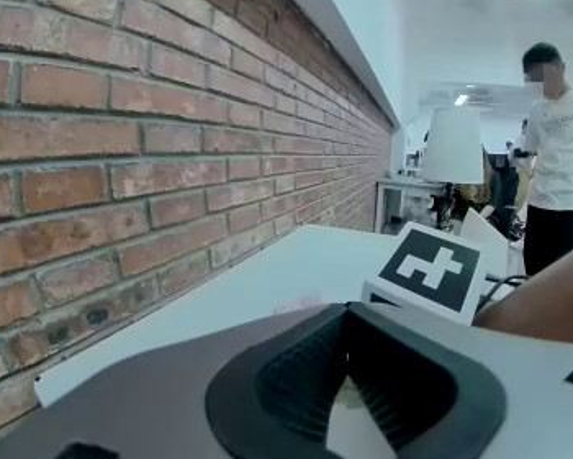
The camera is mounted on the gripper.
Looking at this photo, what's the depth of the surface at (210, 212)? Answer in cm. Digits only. 49
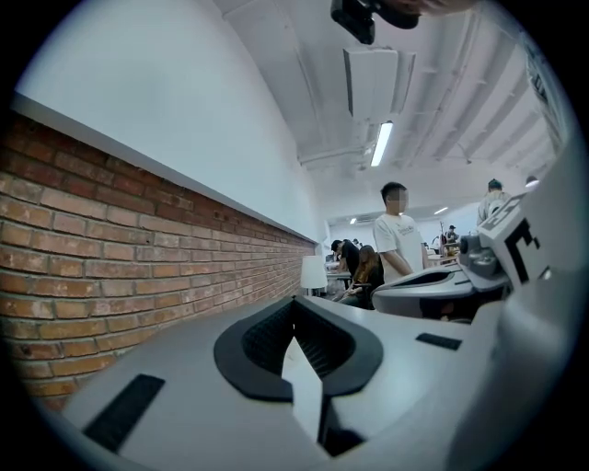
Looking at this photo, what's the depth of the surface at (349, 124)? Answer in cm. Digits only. 198
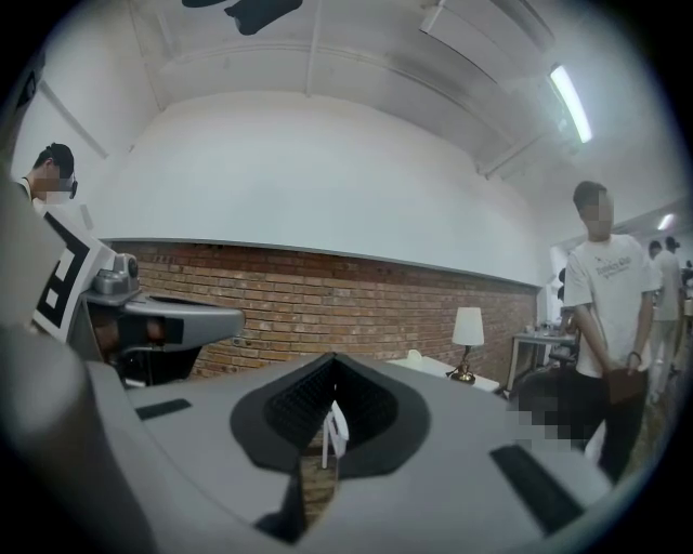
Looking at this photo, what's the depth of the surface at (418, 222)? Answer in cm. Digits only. 108
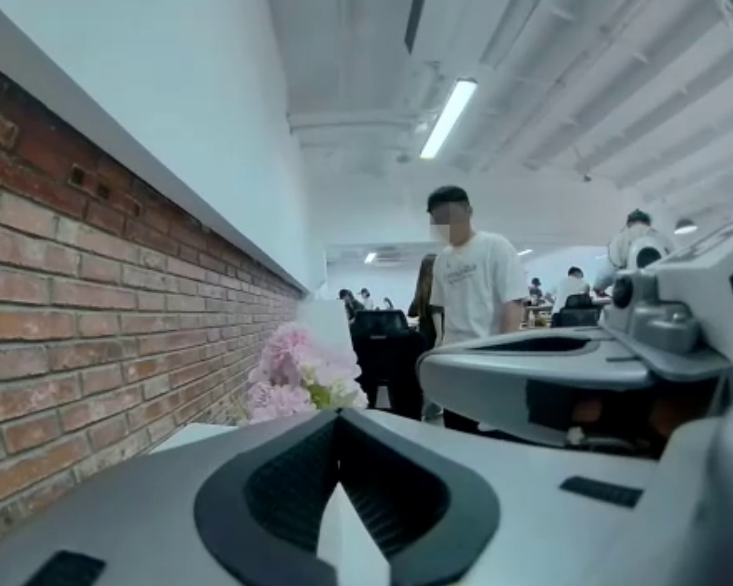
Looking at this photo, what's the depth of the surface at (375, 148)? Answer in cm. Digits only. 288
